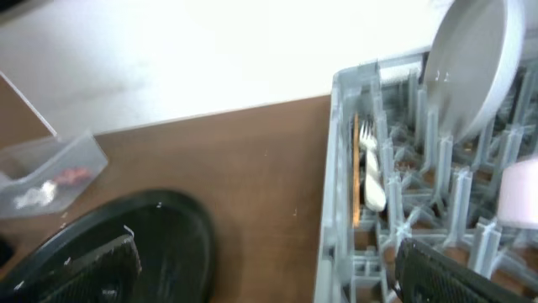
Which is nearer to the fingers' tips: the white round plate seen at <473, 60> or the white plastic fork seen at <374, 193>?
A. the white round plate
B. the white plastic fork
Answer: B.
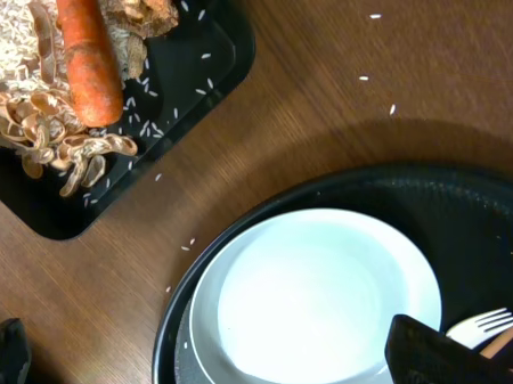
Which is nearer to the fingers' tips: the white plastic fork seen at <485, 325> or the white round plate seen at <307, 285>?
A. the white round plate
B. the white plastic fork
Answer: A.
